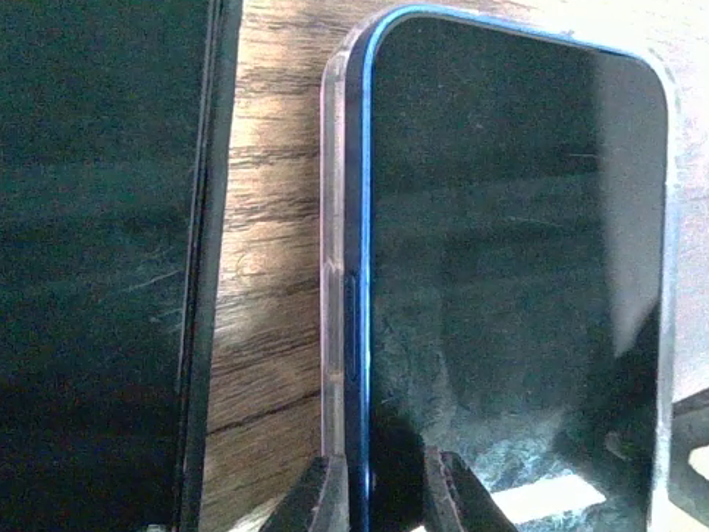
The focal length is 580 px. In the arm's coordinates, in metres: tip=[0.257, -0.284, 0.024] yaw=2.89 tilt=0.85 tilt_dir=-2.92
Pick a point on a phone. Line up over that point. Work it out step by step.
Phone: at (498, 215)
Going straight down, the gripper lands at: (385, 489)
Gap right in the picture ~ 0.021 m
Gap up in the picture ~ 0.046 m
Picture right, in the arm's axes = (cos(yaw), sin(yaw)) = (cos(2.89), sin(2.89)) = (-0.969, 0.249)
Picture up, in the arm's axes = (-sin(yaw), cos(yaw)) = (-0.249, -0.969)
Move = gap right * picture right + gap up * picture up = 0.021 * (-0.969, 0.249) + 0.046 * (-0.249, -0.969) = (-0.032, -0.039) m
New position = tip + move = (0.257, -0.284) + (-0.032, -0.039) = (0.225, -0.323) m
Length of the move = sqrt((-0.032)**2 + (-0.039)**2) = 0.050 m
Already lined up (within 0.02 m)? 0.050 >= 0.02, so no
